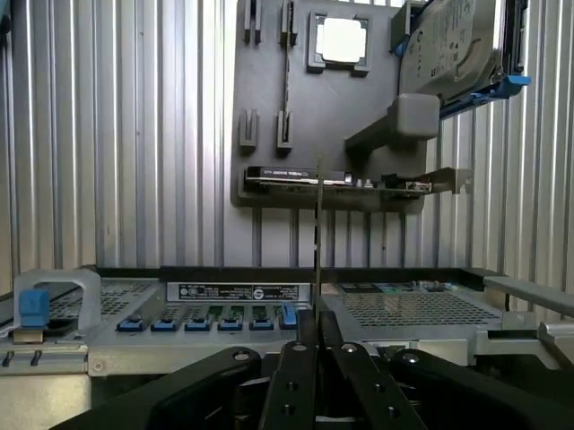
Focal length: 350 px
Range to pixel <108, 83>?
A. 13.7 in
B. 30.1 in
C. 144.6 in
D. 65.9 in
A
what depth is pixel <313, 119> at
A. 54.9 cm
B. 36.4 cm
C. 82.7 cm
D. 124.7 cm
B
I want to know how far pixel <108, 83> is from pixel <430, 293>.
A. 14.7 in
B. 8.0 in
A
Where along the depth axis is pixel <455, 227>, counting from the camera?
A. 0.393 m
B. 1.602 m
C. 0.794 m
A
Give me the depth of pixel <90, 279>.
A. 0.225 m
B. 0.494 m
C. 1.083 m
A
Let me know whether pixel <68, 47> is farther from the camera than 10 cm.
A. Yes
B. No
A
